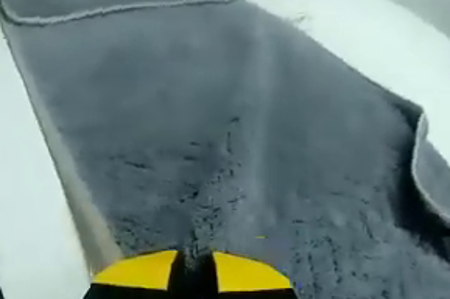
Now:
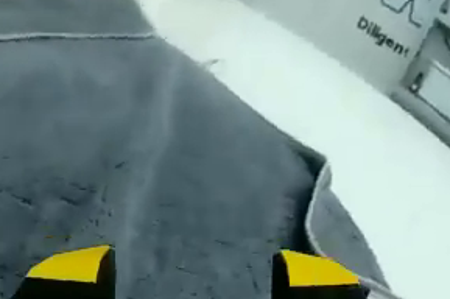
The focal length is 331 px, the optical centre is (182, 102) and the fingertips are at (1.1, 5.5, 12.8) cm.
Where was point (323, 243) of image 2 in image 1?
[429, 191]
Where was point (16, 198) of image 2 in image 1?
[129, 164]
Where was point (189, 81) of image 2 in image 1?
[280, 38]
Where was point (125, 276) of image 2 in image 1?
[250, 230]
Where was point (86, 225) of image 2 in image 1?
[217, 176]
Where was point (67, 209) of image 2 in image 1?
[187, 167]
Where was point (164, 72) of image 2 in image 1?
[254, 31]
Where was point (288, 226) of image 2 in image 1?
[393, 176]
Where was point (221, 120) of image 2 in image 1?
[317, 74]
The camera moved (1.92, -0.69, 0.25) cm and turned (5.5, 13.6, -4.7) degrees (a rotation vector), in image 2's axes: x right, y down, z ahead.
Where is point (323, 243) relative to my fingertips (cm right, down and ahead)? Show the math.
Match in image 1: (429, 191)
Lens distortion: too large to triangulate
Depth ≈ 22.2 cm
Right of the camera ≈ 10.9 cm
Down from the camera ≈ 10.8 cm
Offset = (right, down, depth) - fingertips = (10.9, 10.8, 22.2) - (1.1, 5.5, 12.8) = (9.8, 5.3, 9.4) cm
Would the fingertips close on that exact spot? no
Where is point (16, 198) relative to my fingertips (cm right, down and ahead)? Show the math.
Match in image 1: (129, 164)
Lens distortion: too large to triangulate
Depth ≈ 15.9 cm
Right of the camera ≈ -9.1 cm
Down from the camera ≈ 5.2 cm
Offset = (right, down, depth) - fingertips = (-9.1, 5.2, 15.9) - (1.1, 5.5, 12.8) = (-10.2, -0.3, 3.1) cm
Would the fingertips close on that exact spot? no
